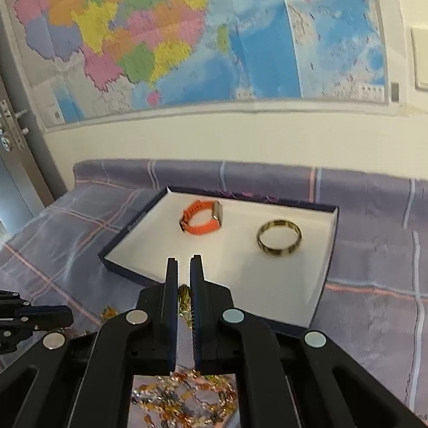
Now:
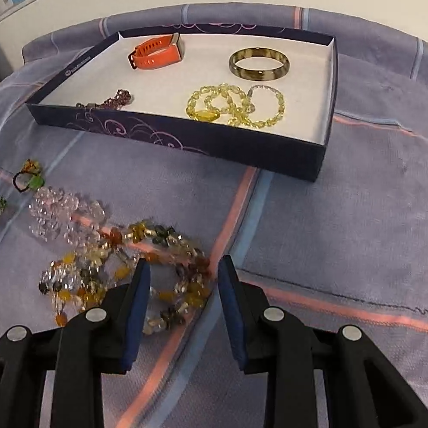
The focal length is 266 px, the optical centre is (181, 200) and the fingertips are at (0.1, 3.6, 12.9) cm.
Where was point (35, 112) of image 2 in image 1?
[106, 263]
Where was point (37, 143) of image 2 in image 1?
[111, 290]
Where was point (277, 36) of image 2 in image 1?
[294, 206]
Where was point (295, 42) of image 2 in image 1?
[308, 210]
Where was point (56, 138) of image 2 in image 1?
[128, 290]
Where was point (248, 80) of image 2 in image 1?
[269, 255]
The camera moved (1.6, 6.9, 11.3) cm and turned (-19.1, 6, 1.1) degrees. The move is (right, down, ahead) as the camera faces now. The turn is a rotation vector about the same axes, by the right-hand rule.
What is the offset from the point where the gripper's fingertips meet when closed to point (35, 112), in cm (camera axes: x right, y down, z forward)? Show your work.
Match in image 1: (106, 263)
Lens distortion: too large to triangulate
Depth ≈ 24.9 cm
Right of the camera ≈ -16.1 cm
Down from the camera ≈ -9.7 cm
Offset = (right, down, depth) − fingertips = (-16.1, -9.7, 24.9) − (0.1, 3.6, 12.9) = (-16.2, -13.3, 12.0) cm
Would closing now pinch that exact spot? no
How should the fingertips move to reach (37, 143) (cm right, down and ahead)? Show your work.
Match in image 1: (111, 290)
Lens distortion: too large to triangulate
Depth ≈ 24.5 cm
Right of the camera ≈ -15.1 cm
Down from the camera ≈ -6.0 cm
Offset = (right, down, depth) − fingertips = (-15.1, -6.0, 24.5) − (0.1, 3.6, 12.9) = (-15.2, -9.6, 11.6) cm
Would closing now pinch that exact spot? no
